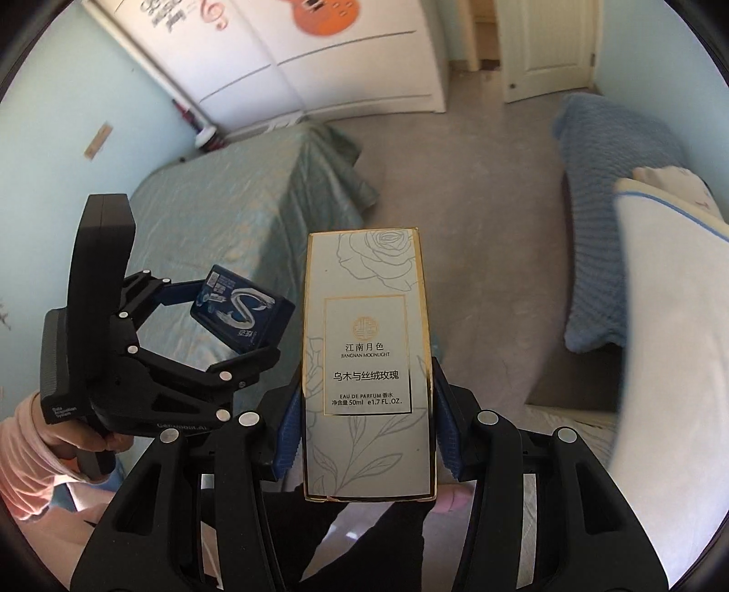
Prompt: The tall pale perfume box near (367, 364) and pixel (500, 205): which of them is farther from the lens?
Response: pixel (500, 205)

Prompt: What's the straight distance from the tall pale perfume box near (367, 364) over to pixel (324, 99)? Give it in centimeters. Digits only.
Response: 162.3

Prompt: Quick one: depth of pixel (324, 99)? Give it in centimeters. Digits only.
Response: 125.7

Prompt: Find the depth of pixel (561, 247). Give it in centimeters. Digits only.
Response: 79.8

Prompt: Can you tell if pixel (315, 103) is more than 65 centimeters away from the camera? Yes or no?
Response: Yes

